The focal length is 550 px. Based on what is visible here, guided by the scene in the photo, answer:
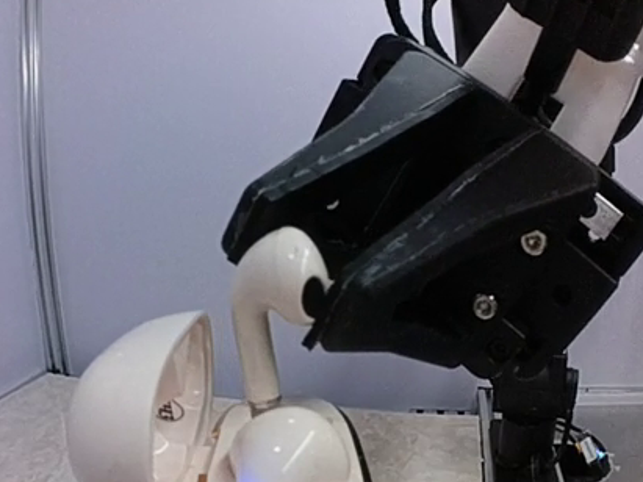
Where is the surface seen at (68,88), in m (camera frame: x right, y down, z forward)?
(-0.426, -0.263, 0.847)

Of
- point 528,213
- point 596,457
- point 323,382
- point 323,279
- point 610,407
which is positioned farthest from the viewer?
point 323,382

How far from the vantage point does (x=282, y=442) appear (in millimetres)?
62

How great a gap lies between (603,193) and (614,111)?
0.080ft

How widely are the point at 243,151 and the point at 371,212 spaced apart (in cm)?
67.0

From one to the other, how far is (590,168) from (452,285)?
46mm

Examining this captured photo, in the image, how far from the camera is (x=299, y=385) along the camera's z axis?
32.63 inches

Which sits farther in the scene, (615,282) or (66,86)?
(66,86)

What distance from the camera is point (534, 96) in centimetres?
14.8

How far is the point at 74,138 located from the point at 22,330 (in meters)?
0.346

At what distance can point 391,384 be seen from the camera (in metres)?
0.797

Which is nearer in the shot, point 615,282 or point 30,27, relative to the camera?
point 615,282

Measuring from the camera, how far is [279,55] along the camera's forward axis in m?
0.764

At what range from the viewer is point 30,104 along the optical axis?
0.848 metres

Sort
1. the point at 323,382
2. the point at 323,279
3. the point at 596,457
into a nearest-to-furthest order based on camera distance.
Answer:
the point at 323,279
the point at 596,457
the point at 323,382

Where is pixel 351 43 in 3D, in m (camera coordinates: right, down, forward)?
(0.044, -0.275, 0.739)

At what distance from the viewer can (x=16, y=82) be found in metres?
0.824

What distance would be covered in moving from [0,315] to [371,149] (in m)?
0.882

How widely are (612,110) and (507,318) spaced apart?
0.219ft

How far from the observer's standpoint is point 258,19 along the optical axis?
2.495ft

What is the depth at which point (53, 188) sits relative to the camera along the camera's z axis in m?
0.885

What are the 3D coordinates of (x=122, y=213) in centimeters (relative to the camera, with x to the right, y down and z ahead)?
(-32.2, -4.6, 86.0)

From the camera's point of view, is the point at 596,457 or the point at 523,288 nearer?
the point at 523,288
